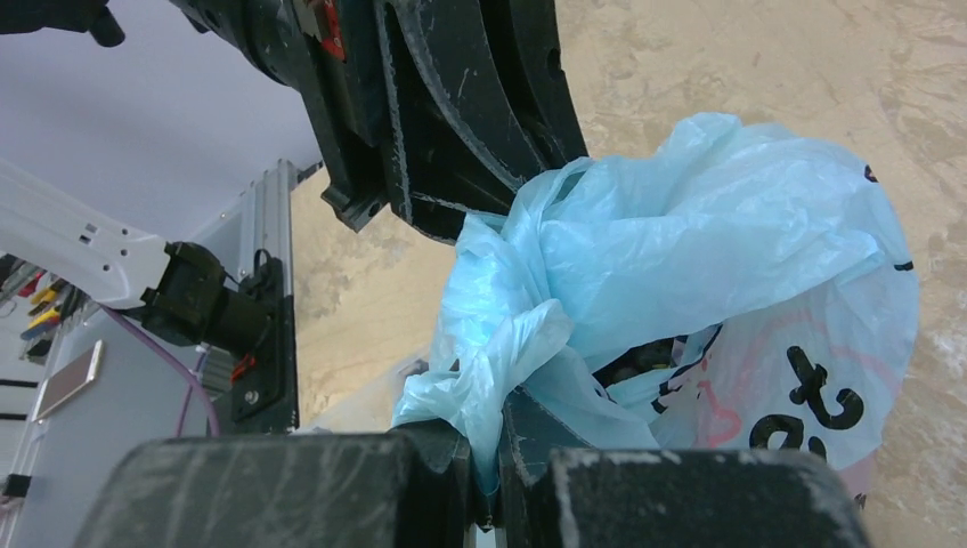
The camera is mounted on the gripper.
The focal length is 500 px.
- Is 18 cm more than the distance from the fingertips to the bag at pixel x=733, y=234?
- Yes
